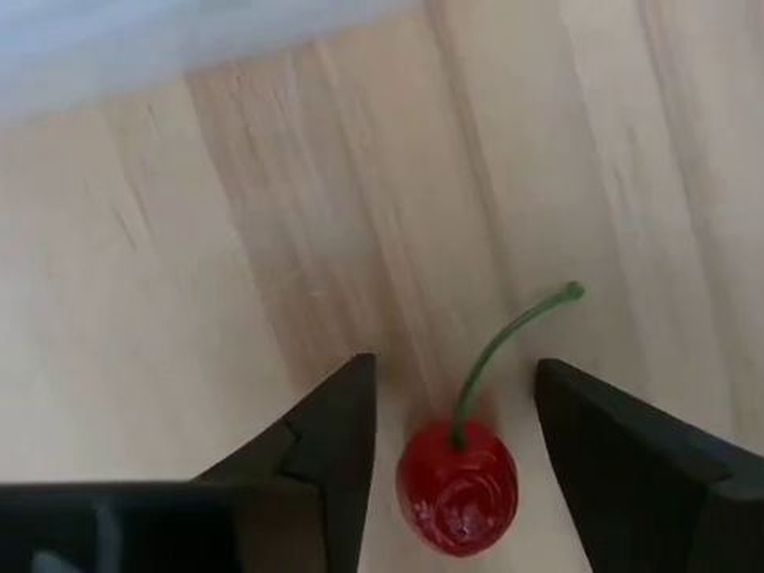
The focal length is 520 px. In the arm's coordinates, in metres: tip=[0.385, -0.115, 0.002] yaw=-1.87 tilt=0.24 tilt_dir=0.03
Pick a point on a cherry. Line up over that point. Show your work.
Cherry: pixel (456, 484)
Spot straight below the gripper: (452, 375)
Error right in the picture ≈ 0.001 m
Error up in the picture ≈ -0.016 m
Picture right, in the arm's axes = (cos(yaw), sin(yaw)) = (cos(-1.87), sin(-1.87)) = (-0.295, -0.956)
Picture up, in the arm's axes = (-sin(yaw), cos(yaw)) = (0.956, -0.295)
Move = error right · picture right + error up · picture up = 0.001 · (-0.295, -0.956) + (-0.016) · (0.956, -0.295) = (-0.016, 0.004) m
New position = tip + move = (0.385, -0.115) + (-0.016, 0.004) = (0.369, -0.111) m
Length of the move = √((-0.016)² + 0.004²) = 0.016 m
Lined up already (within 0.02 m)? 0.016 < 0.02, so yes
